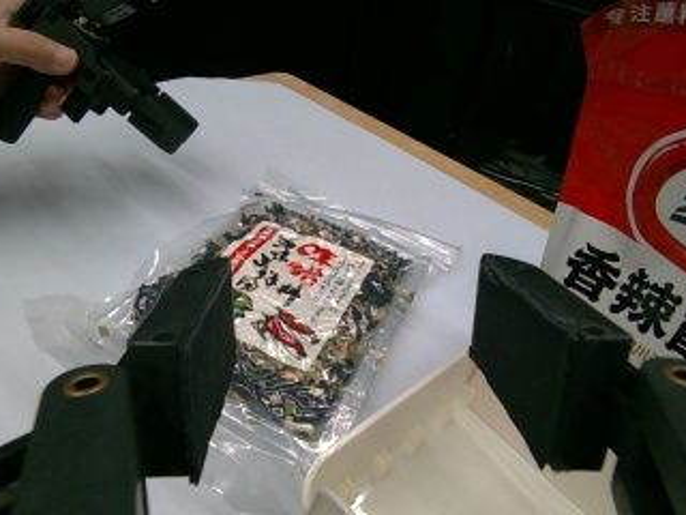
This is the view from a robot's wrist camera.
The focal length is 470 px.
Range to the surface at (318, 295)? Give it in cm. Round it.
32
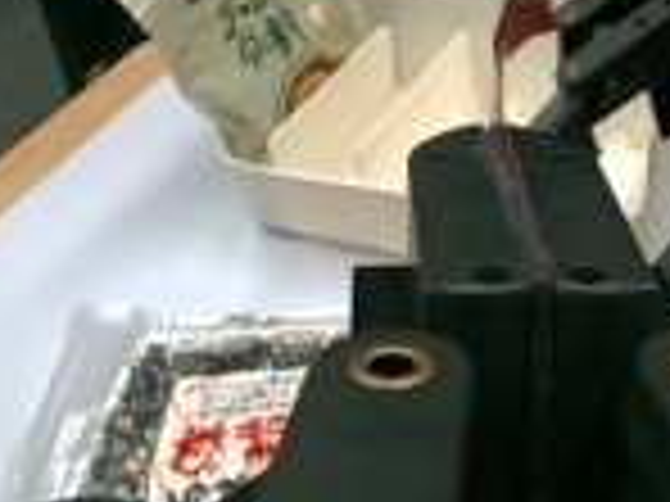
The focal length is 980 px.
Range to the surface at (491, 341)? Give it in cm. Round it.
9
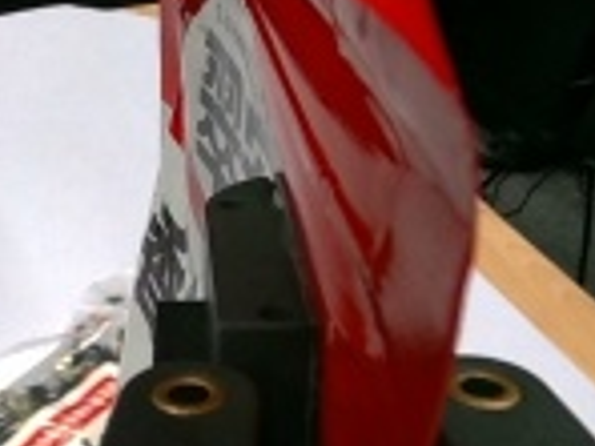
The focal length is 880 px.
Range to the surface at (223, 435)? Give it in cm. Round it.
7
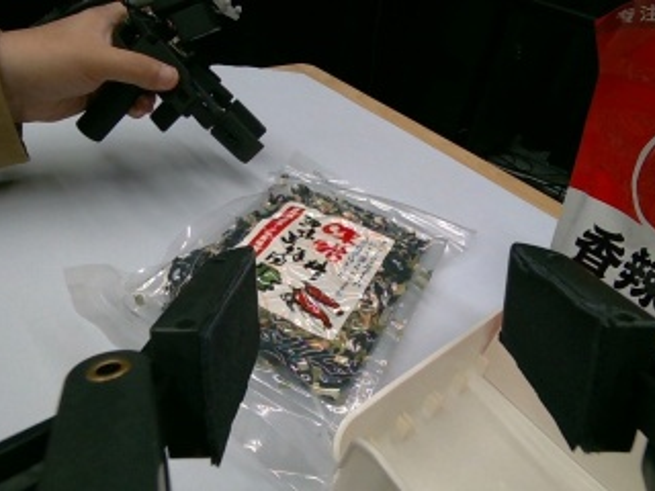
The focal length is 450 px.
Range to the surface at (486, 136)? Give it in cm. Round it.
181
